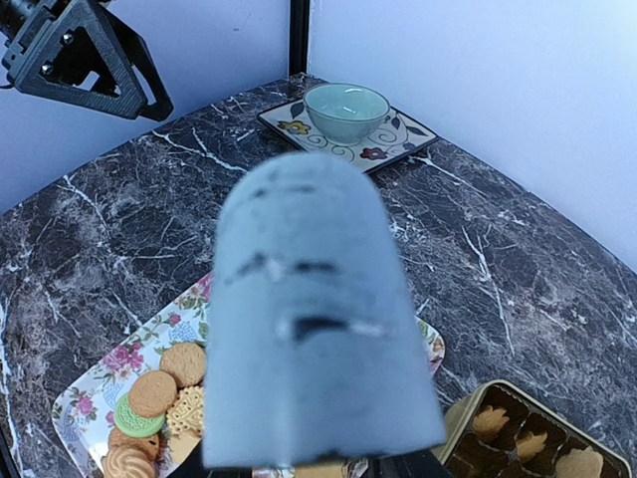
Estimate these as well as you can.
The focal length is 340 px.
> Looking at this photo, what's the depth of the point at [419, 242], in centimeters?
about 37.3 centimeters
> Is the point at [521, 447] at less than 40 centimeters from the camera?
yes
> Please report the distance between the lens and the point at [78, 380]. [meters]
about 0.225 meters
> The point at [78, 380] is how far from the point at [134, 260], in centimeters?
about 14.6 centimeters
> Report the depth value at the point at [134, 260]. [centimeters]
about 33.4 centimeters
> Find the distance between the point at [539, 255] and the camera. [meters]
about 0.370 meters
